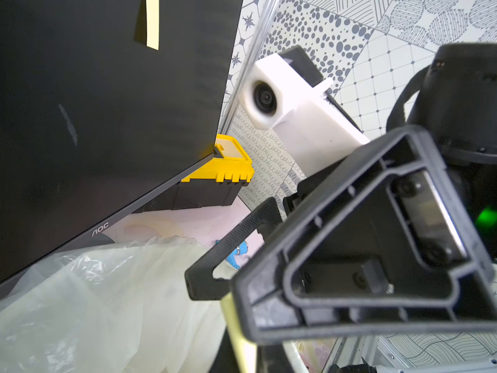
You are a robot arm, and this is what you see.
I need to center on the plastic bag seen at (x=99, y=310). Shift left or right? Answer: Left.
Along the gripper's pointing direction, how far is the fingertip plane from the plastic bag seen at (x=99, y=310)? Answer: Approximately 1.3 in.
